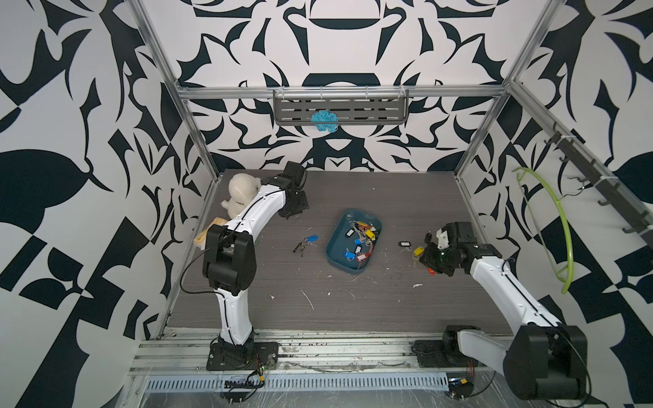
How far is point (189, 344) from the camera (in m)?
0.777
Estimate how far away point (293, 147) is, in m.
1.152
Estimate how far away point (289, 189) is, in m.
0.678
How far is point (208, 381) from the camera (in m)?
0.716
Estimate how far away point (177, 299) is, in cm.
86.9
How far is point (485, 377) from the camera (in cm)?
72.5
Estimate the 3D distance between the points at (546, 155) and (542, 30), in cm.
37.8
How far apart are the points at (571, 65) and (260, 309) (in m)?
1.159
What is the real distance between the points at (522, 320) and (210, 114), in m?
1.126
